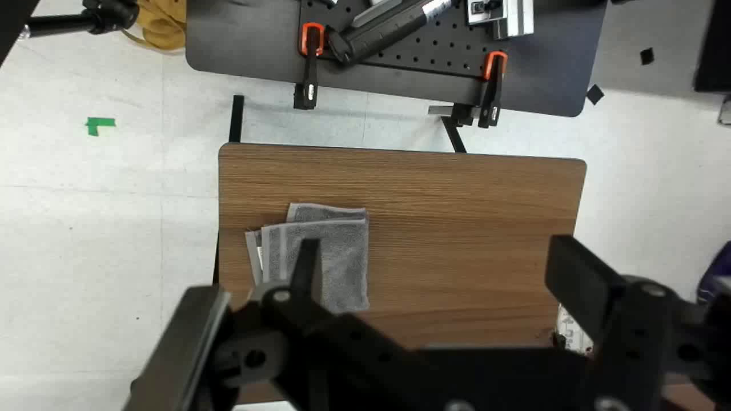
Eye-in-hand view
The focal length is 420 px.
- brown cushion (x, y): Not in view.
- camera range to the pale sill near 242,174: Pale sill not visible.
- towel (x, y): 336,257
